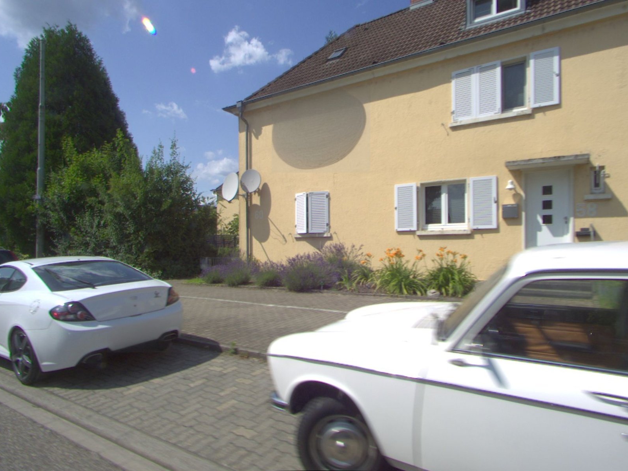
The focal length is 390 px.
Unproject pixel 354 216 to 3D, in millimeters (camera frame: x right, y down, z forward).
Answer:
(1284, -598, 12234)

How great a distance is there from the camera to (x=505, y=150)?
9.80m

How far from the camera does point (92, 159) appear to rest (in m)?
18.1

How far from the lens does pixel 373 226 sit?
38.9ft

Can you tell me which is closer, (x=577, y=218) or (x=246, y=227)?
(x=577, y=218)

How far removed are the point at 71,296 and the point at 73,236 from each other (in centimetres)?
1594

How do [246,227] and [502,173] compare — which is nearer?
[502,173]

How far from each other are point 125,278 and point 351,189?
833cm

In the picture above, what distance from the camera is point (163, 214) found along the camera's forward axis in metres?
15.0

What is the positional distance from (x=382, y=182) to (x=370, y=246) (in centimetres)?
191

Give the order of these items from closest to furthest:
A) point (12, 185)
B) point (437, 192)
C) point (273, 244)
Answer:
point (437, 192)
point (273, 244)
point (12, 185)

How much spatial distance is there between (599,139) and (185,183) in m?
13.6

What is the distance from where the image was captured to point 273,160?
46.3 ft

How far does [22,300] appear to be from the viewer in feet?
14.1

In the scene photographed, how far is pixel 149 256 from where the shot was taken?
47.9 ft

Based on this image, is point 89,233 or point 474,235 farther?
point 89,233

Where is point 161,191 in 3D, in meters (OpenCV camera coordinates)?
(-6.00, -1.65, 15.31)

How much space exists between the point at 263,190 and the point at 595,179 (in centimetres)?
1005

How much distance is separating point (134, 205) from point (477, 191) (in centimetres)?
1190

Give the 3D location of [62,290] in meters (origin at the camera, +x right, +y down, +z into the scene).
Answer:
(-2.75, 0.58, 4.26)

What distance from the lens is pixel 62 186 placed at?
694 inches

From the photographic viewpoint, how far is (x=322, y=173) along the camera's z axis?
42.3ft

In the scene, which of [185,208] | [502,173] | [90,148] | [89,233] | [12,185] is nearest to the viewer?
[502,173]
